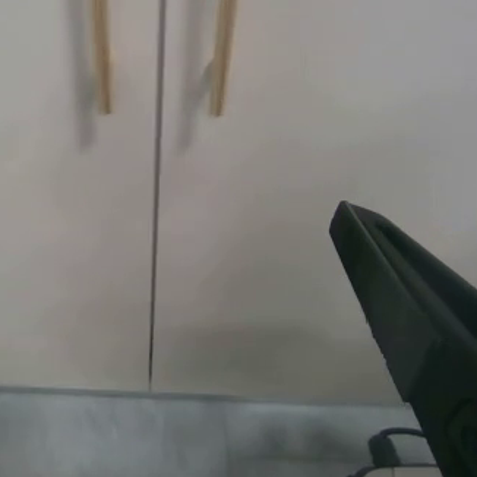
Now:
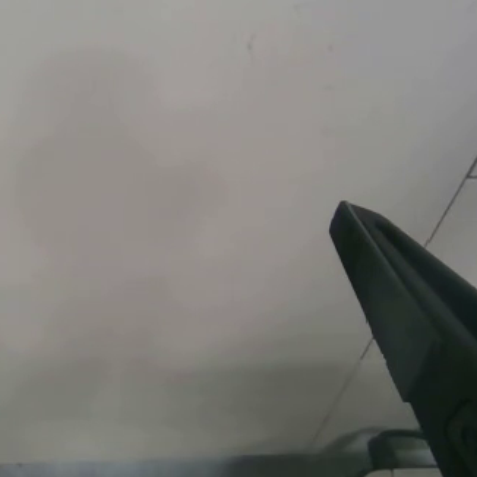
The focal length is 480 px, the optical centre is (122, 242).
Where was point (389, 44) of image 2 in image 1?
out of view
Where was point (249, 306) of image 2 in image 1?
[455, 239]
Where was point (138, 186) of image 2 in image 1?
[417, 117]
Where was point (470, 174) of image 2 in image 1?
out of view
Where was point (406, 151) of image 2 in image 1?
out of view
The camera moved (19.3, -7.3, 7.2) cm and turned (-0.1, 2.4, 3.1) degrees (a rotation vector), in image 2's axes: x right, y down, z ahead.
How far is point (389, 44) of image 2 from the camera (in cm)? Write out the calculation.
Same point in image 1: out of view, so can't triangulate
Estimated depth ≈ 23.2 cm
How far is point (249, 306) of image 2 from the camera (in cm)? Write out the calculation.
Same point in image 1: (455, 239)
Lens distortion: too large to triangulate
Estimated depth ≈ 39.1 cm
